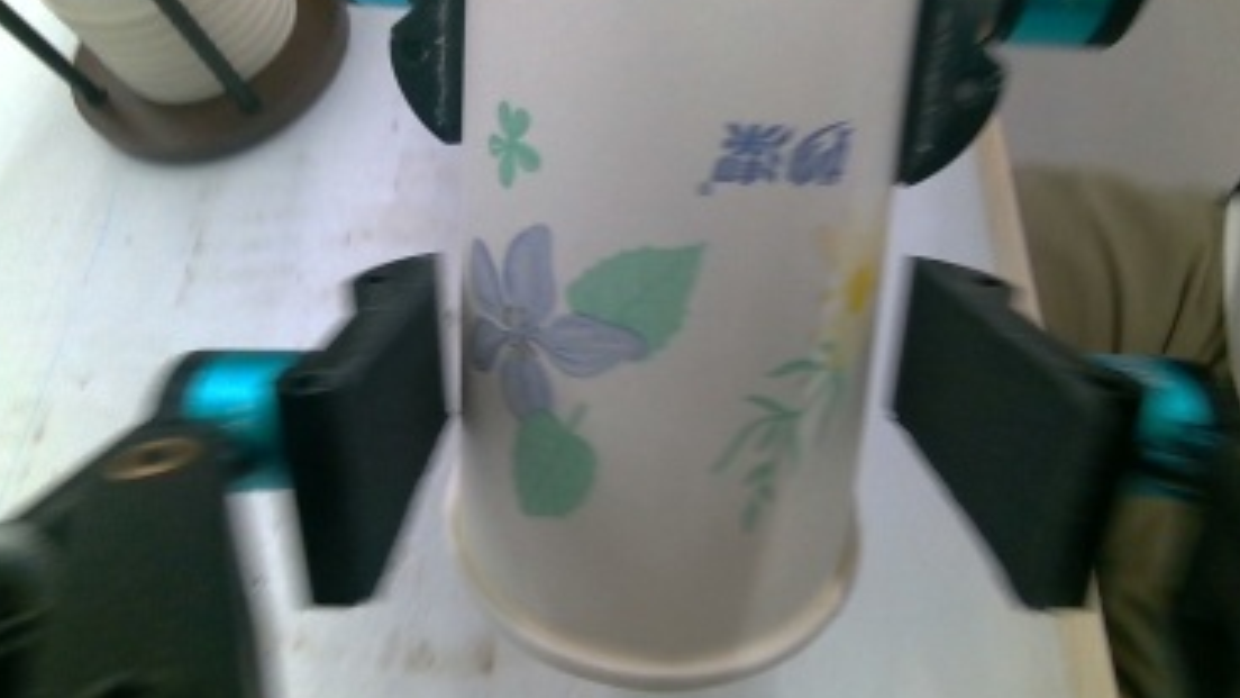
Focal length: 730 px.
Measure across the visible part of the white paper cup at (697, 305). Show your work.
True size: about 4.8 cm
Endpoints: (463, 297), (871, 312)
Apparent size = sqrt((871 - 463)^2 + (312 - 297)^2) = 408 px
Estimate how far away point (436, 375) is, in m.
0.10
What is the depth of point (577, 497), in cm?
8.6
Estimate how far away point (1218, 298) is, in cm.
27.3
